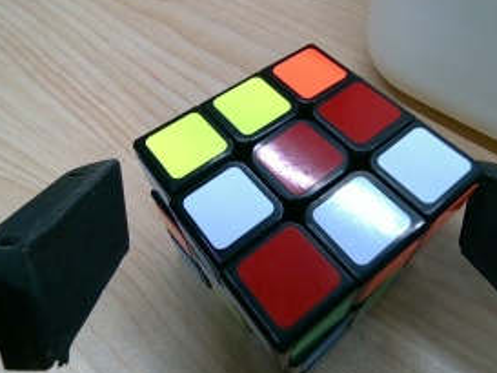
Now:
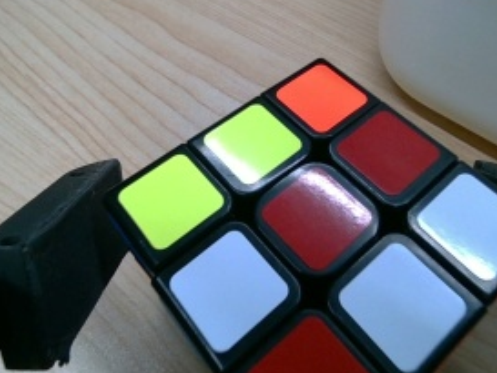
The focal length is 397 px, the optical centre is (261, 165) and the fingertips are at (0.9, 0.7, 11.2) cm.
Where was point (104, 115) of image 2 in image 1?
[126, 106]
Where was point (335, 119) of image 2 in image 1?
[319, 89]
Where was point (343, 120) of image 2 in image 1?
[325, 90]
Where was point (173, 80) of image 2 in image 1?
[186, 77]
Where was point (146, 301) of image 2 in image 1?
[160, 258]
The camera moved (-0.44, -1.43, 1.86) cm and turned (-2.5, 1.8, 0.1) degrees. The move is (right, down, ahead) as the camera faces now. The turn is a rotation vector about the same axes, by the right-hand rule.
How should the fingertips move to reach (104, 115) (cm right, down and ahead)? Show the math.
In image 1: (126, 106)
Lens distortion: small
Corrected for the turn = (126, 106) rotated by (2.5, -1.8, -0.1) degrees = (111, 88)
Parallax in y = 88 - 115 = -27 px
Pixels from centre = 88 - 165 = -77 px
Depth = (focal length × move down - pixels from centre × move ahead) / parallax = (397 × (-1.43) - (-77) × 1.86) / (-27) = (-567.71 - (-143.22)) / (-27) = -424.49 / (-27) = 15.7 cm
Right of the camera = (x - centre x) × depth / focal length = (104 - 261) × 15.7 / 397 = -6.2 cm
Down from the camera = (y - centre y) × depth / focal length = (115 - 165) × 15.7 / 397 = -2.0 cm
From the fingertips = (right, down, depth) - fingertips = (-6.2, -2.0, 15.7) - (0.9, 0.7, 11.2) = (-7.1, -2.7, 4.5) cm
If I closed now, would that point be between the fingertips? no
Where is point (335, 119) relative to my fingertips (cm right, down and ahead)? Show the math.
In image 1: (319, 89)
Lens distortion: small
Corrected for the turn = (319, 89) rotated by (2.5, -1.8, -0.1) degrees = (307, 71)
Parallax in y = 71 - 119 = -48 px
Pixels from centre = 71 - 165 = -94 px
Depth = (focal length × move down - pixels from centre × move ahead) / parallax = (397 × (-1.43) - (-94) × 1.86) / (-48) = (-567.71 - (-174.84)) / (-48) = -392.87 / (-48) = 8.2 cm
Right of the camera = (x - centre x) × depth / focal length = (335 - 261) × 8.2 / 397 = 1.5 cm
Down from the camera = (y - centre y) × depth / focal length = (119 - 165) × 8.2 / 397 = -1.0 cm
From the fingertips = (right, down, depth) - fingertips = (1.5, -1.0, 8.2) - (0.9, 0.7, 11.2) = (0.6, -1.7, -3.0) cm
If I closed now, would that point be between the fingertips? no
